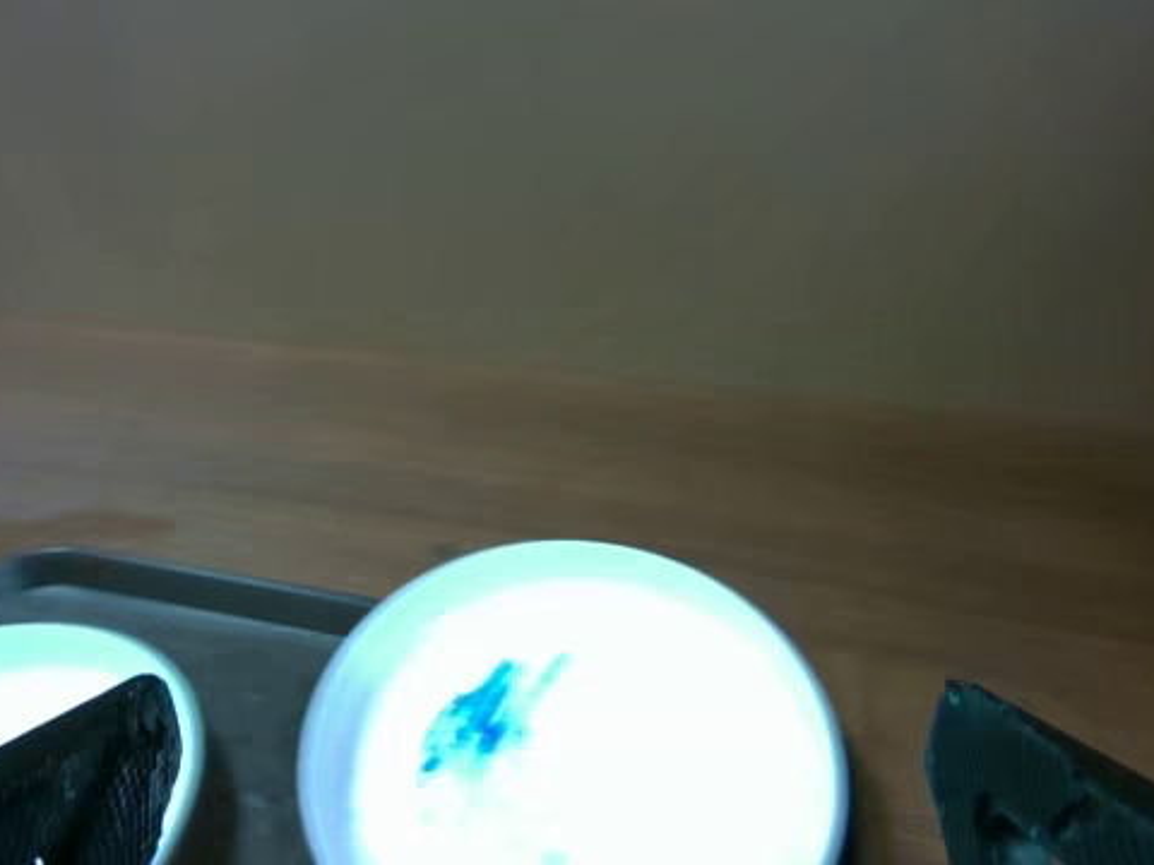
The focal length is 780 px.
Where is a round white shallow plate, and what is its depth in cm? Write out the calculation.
Position in the image: (568, 717)
Edges: (311, 702), (828, 702)
Span in pixels = 828 − 311 = 517 px
True span ≈ 18.9 cm
Distance from the camera = focal length × true span / span in pixels = 780 × 18.9 / 517 = 28.5 cm
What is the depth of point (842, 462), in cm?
52.4
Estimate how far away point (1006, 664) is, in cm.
35.8
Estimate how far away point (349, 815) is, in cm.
26.3
